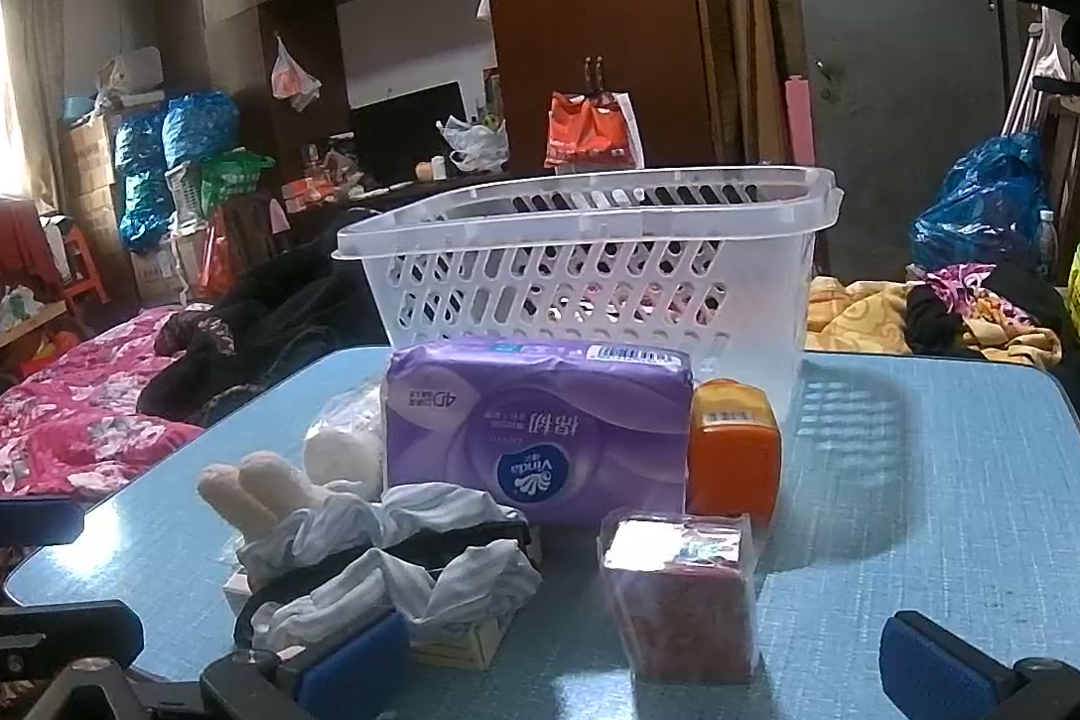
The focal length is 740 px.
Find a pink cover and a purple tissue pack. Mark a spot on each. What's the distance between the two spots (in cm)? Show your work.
Pink cover: pixel (63, 432), depth ≈ 108.2 cm
Purple tissue pack: pixel (570, 432), depth ≈ 27.2 cm
Offset in the image plane ≈ 108.0 cm
Depth offset = 108.2 − 27.2 = 81.0 cm
Distance = √(offset in the image plane² + depth offset²) = √(108.0² + 81.0²) = 135.0 cm
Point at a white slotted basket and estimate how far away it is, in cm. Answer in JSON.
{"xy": [697, 261], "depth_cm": 34.8}
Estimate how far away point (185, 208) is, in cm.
263.6
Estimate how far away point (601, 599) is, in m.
0.289
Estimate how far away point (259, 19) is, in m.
2.558
